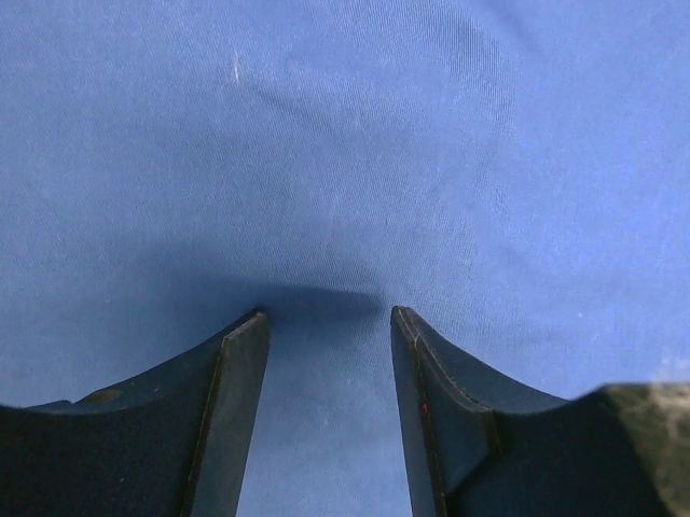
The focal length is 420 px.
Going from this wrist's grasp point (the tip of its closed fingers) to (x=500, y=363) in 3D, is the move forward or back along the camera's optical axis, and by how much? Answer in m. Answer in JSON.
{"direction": "forward", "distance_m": 0.035}

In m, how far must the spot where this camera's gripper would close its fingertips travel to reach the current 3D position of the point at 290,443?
0.054

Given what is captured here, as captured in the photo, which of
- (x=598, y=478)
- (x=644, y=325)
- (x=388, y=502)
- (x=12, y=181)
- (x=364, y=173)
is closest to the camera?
(x=598, y=478)

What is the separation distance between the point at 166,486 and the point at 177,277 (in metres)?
0.078

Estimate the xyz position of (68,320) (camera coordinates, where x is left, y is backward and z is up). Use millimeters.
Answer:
(85, -126, -17)

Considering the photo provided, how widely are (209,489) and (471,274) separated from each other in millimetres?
122

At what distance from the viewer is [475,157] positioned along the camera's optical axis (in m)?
0.157

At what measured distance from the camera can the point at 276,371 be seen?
0.152 m

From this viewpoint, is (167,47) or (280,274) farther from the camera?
(280,274)

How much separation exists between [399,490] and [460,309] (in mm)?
84

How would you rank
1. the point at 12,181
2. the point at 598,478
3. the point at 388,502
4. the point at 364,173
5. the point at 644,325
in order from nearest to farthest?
the point at 598,478, the point at 12,181, the point at 364,173, the point at 388,502, the point at 644,325

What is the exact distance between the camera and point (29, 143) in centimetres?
11.3

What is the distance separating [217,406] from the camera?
8.8 cm

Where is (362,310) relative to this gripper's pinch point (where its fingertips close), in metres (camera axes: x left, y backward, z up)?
(-0.012, -0.008, 0.001)

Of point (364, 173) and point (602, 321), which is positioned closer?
point (364, 173)

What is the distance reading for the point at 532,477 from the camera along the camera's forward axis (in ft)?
0.150

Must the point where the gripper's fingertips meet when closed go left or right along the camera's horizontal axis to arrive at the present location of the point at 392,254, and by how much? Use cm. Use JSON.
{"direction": "right", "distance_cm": 2.3}

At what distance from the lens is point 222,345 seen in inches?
4.06

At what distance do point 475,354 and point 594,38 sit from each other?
13.3cm

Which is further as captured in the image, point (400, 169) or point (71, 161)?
point (400, 169)

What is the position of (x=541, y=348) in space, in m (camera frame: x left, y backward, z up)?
(-0.087, -0.190, -0.038)

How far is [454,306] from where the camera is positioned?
0.170 meters

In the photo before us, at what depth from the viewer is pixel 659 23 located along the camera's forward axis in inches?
6.63

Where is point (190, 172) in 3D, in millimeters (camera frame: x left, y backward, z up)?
(48, -127, 28)

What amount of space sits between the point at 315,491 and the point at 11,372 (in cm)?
11.5

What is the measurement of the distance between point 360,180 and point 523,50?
0.255 feet

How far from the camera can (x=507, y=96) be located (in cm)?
15.5
